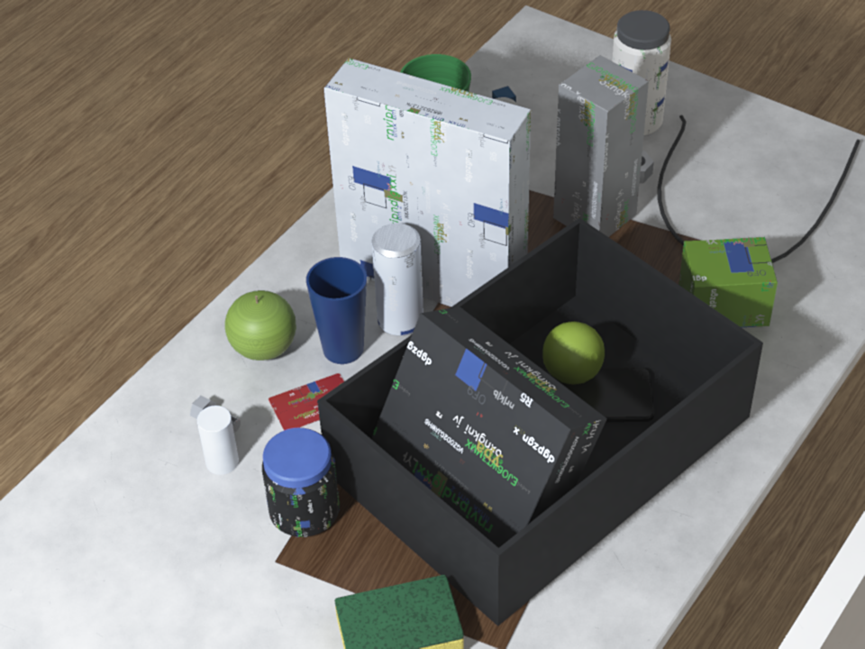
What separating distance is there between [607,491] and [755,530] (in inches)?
37.07

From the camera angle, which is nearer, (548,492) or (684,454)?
(548,492)

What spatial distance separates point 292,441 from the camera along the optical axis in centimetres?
162.7

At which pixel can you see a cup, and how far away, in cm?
[339,306], 174.7 cm

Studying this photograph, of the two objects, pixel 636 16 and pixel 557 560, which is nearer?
pixel 557 560

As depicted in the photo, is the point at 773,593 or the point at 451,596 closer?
the point at 451,596

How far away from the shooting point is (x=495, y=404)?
5.182ft

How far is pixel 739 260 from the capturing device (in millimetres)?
1818

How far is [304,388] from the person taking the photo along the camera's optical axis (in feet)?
5.922

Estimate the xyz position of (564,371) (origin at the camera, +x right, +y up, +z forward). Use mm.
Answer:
(141, -51, 1743)

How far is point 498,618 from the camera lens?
1580 mm

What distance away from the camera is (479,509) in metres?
1.609

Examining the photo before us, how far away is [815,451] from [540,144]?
80.8cm

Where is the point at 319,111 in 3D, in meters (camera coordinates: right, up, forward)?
(-0.220, 0.414, 3.167)

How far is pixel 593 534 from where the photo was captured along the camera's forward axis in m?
1.632

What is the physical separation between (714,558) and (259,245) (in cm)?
145.9

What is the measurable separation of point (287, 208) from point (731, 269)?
1.323m

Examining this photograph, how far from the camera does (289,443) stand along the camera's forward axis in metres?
1.625
